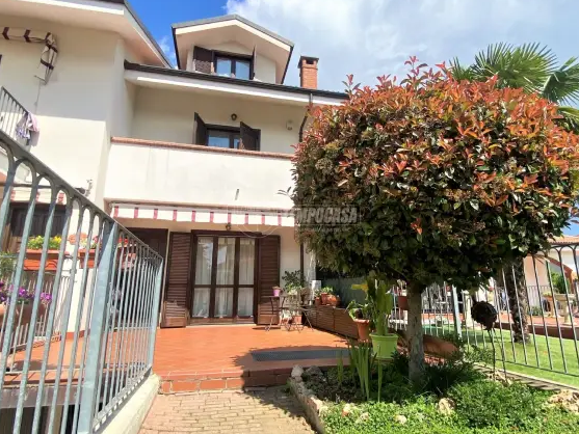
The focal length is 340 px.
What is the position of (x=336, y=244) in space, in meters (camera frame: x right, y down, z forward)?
(0.71, 0.42, 5.09)

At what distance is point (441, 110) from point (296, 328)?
9569 millimetres

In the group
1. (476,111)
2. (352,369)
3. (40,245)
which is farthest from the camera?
(40,245)

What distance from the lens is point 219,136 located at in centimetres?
1540

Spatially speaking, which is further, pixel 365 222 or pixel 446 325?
pixel 446 325

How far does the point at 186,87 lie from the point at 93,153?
4.58 metres

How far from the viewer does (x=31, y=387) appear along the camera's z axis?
206 inches

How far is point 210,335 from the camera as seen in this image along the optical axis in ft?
35.3

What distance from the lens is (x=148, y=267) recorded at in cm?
559

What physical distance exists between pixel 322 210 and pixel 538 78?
9.82 metres

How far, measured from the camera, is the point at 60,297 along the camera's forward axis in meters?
9.40

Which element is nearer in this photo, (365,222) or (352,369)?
(365,222)

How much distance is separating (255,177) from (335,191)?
878 cm

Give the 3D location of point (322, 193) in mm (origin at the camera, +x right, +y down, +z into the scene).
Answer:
(496, -348, 5008)

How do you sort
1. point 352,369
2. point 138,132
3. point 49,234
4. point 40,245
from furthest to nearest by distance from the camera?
point 138,132, point 40,245, point 352,369, point 49,234

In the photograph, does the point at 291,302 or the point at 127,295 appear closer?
the point at 127,295

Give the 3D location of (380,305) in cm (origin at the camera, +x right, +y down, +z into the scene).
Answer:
(169, 164, 622)

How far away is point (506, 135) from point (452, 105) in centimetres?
78

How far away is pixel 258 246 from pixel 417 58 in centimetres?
1000

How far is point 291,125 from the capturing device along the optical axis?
15980 millimetres

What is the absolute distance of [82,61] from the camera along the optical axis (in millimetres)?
12441

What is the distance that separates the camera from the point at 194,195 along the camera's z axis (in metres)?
12.6

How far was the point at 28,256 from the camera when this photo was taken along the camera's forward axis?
6.89 metres
